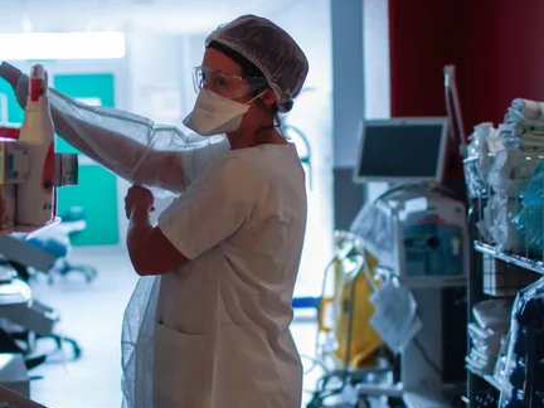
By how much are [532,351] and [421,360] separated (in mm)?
1790

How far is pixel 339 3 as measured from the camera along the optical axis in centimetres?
684

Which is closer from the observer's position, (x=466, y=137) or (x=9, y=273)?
(x=9, y=273)

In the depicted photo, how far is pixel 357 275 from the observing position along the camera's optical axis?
4455 millimetres

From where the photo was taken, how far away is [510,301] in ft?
10.2

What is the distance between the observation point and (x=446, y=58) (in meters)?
4.59

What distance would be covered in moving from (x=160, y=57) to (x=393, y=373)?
660cm

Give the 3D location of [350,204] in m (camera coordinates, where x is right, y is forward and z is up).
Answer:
(0.56, 6.44, -0.01)

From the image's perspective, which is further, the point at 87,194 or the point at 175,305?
the point at 87,194

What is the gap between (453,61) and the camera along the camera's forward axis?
4597 mm

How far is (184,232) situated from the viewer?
71.2 inches

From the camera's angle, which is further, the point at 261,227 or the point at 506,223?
the point at 506,223

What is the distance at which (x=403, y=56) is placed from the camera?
453 cm

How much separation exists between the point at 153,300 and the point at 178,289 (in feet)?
0.65

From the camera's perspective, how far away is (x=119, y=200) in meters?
10.5

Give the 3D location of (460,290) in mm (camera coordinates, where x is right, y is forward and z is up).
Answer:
(930, 4491, -430)

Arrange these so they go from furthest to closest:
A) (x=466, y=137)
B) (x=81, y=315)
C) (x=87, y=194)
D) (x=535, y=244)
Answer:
(x=87, y=194)
(x=81, y=315)
(x=466, y=137)
(x=535, y=244)

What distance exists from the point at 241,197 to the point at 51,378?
357 centimetres

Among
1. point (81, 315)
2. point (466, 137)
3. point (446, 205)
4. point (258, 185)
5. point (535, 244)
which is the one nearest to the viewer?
point (258, 185)

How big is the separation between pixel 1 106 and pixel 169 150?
6.79 metres

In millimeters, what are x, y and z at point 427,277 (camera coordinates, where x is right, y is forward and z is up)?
(655, 3817, -313)

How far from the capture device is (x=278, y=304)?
76.7 inches

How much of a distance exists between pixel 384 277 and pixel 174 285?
2389mm
